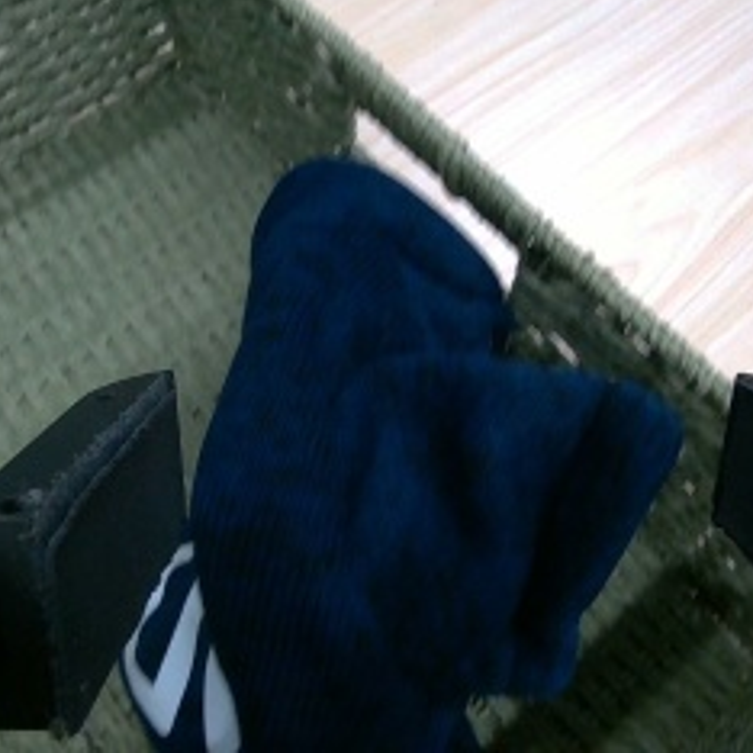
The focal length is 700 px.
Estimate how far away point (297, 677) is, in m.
0.113
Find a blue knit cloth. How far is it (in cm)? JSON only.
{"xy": [429, 477], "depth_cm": 14.0}
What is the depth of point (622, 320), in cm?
18.0
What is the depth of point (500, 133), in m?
0.350
